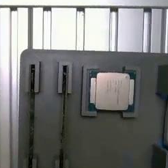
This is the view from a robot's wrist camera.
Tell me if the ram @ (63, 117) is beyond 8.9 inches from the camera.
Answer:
Yep
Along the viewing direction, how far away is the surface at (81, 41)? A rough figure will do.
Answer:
13 inches
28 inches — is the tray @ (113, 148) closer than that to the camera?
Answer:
Yep
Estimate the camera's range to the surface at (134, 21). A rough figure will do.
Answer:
13 inches
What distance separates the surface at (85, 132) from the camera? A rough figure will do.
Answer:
13 inches
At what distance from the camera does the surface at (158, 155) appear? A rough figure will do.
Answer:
12 inches
